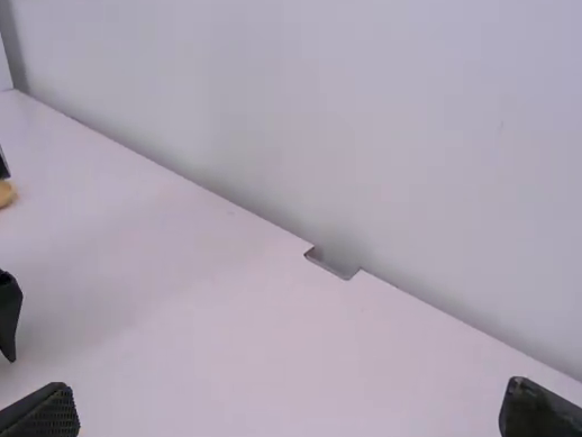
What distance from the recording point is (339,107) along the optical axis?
48.4 centimetres

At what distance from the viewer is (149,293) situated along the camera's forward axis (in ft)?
1.44

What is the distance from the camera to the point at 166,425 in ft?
1.06

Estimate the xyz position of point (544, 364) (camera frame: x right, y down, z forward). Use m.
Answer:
(0.249, 0.144, 0.426)

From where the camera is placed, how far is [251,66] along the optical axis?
53.4cm

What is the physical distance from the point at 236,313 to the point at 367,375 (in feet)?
0.45

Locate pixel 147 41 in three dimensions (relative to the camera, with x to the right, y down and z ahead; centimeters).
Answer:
(-20.1, -24.8, 62.6)

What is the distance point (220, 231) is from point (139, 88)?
28.8 cm

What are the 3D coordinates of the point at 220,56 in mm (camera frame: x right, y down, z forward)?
(-88, -201, 558)

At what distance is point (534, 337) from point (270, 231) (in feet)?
1.04

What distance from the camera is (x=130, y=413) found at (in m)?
0.33

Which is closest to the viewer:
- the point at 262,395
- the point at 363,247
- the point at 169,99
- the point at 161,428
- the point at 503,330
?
the point at 161,428

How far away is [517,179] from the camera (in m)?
0.40

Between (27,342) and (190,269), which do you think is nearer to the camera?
(27,342)

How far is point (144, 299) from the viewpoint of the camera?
0.43m

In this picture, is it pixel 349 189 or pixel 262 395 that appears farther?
pixel 349 189

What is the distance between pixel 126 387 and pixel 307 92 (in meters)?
0.35

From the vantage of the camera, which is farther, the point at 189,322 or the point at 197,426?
the point at 189,322

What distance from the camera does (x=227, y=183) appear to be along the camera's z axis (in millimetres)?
636

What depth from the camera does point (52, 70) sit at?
2.648 ft

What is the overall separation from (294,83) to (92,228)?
0.955 ft

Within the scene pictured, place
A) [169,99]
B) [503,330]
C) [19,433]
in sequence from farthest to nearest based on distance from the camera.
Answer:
[169,99] > [503,330] > [19,433]

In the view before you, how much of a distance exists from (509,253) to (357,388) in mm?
200
